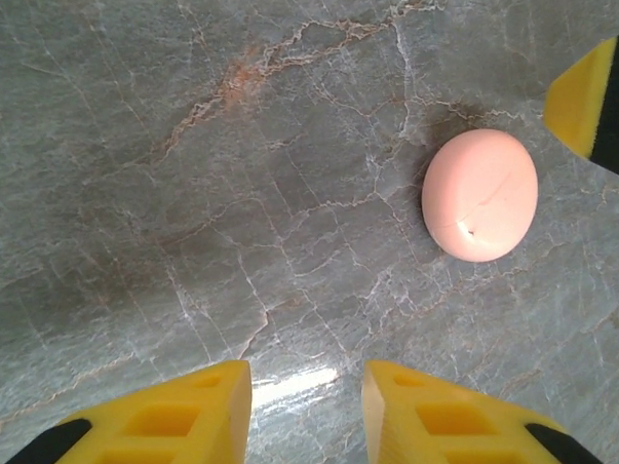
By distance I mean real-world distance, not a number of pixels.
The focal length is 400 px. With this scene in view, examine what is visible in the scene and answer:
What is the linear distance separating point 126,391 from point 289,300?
56 millimetres

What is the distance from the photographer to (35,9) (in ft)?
0.318

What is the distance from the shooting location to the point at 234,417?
0.073 metres

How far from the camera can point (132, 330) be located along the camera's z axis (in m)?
0.116

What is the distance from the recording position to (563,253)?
0.199 m

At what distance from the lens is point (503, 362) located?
18.9 centimetres

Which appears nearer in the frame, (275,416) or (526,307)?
(275,416)

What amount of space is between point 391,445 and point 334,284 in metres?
0.079

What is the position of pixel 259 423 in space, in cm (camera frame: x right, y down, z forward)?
(-1.7, 6.5, 13.7)

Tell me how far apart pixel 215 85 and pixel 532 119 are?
0.460 ft

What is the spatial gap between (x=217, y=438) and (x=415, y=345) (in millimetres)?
119

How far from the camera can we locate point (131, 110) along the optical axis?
109mm

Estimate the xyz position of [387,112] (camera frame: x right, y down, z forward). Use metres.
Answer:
(0.028, -0.043, 0.145)

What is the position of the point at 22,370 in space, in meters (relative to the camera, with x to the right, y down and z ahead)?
(-0.076, 0.037, 0.105)

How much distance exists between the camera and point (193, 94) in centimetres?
11.6

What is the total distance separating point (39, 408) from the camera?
0.107m

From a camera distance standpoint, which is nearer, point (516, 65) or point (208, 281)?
point (208, 281)

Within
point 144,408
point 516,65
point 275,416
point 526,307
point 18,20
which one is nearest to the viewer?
point 144,408

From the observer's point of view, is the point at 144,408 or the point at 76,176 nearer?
the point at 144,408

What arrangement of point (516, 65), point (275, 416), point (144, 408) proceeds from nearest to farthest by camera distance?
1. point (144, 408)
2. point (275, 416)
3. point (516, 65)

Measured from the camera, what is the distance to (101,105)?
106 mm

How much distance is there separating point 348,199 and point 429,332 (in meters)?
0.068

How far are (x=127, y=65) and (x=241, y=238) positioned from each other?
5.8cm
